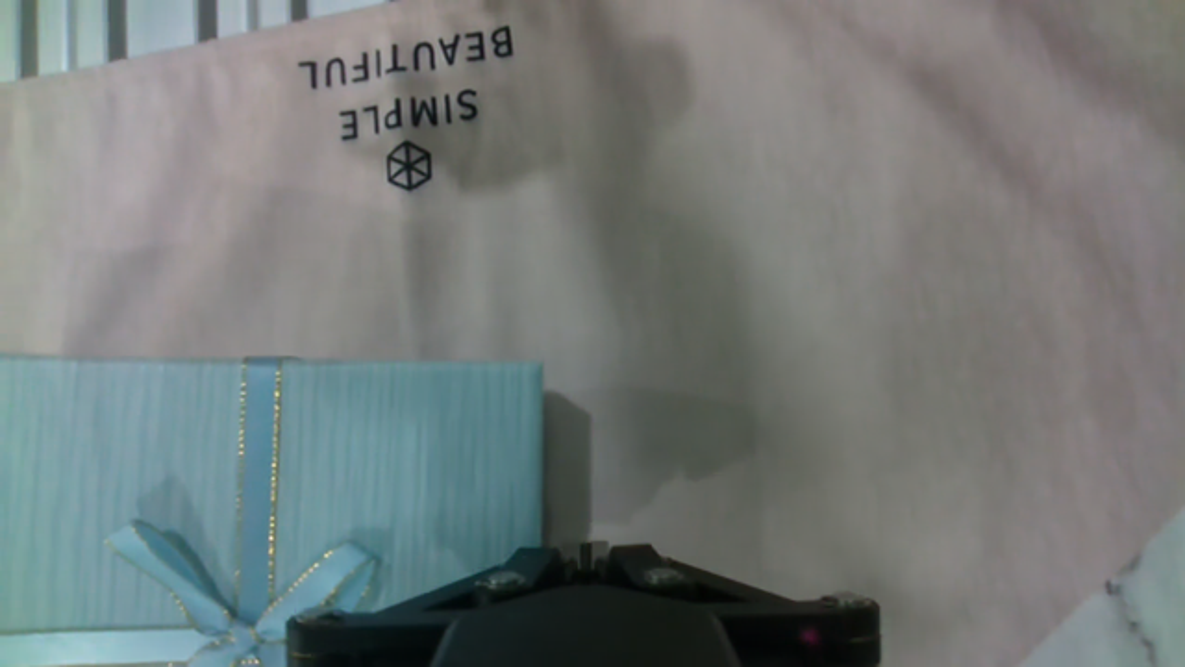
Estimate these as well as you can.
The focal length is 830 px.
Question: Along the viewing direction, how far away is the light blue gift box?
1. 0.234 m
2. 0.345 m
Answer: 1.

